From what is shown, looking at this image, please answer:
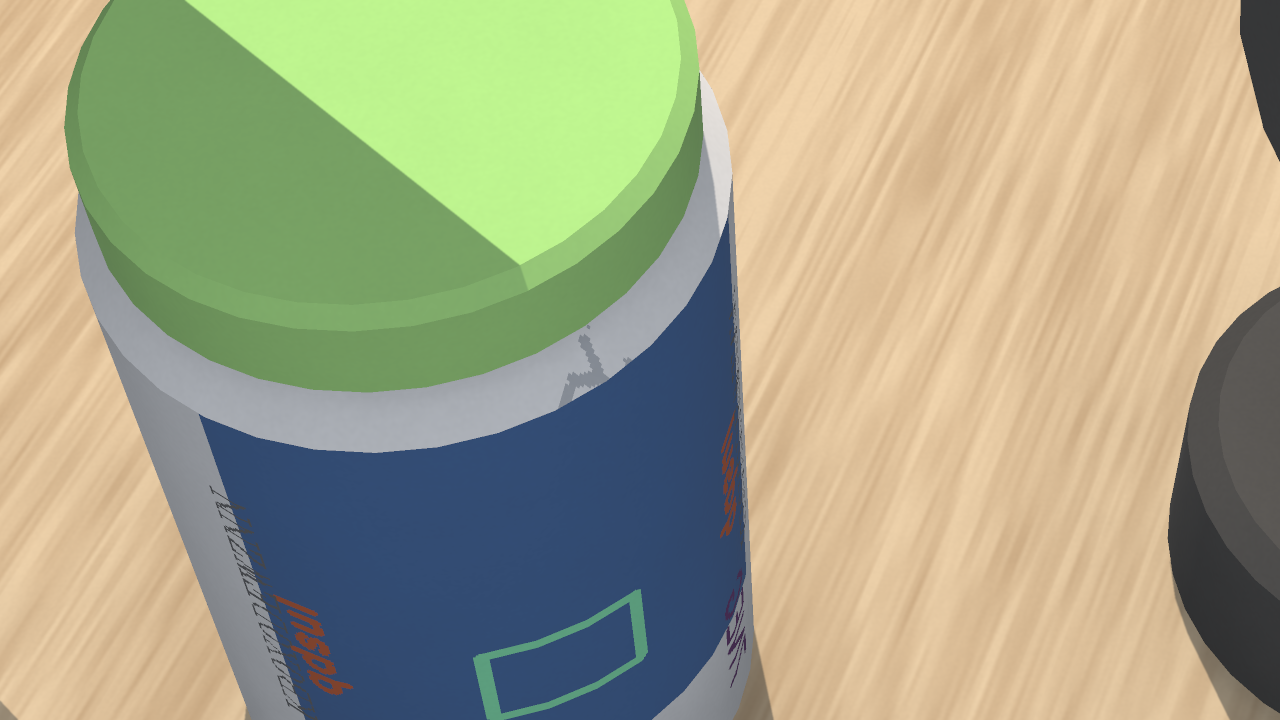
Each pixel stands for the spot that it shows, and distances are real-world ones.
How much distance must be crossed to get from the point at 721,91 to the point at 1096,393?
0.307ft

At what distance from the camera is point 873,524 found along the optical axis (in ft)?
1.31

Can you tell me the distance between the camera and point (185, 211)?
27.2 cm

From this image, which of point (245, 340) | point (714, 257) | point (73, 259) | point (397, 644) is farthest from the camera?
point (73, 259)

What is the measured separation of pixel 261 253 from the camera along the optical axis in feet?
0.88

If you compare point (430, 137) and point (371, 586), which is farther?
point (371, 586)

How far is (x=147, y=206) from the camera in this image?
27.2cm

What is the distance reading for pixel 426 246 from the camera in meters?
0.27

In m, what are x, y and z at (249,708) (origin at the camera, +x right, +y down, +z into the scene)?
(-0.057, 0.051, 0.361)

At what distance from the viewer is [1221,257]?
16.82 inches

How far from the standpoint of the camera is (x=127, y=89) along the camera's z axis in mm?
283

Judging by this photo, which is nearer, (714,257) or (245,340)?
(245,340)

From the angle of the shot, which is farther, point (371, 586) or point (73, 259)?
point (73, 259)

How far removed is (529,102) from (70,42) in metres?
0.22

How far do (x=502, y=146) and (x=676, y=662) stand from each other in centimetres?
9.3

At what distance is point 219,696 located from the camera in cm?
38.7

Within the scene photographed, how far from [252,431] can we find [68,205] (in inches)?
7.34

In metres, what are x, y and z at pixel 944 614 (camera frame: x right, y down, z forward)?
(0.048, 0.040, 0.388)

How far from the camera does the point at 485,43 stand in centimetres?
28.4

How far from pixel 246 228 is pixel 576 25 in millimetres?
45

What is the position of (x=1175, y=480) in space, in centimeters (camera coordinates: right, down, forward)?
(8.3, 1.9, 38.6)

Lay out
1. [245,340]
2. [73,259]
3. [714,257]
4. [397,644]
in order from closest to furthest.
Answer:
[245,340]
[714,257]
[397,644]
[73,259]

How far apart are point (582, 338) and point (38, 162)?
210 mm
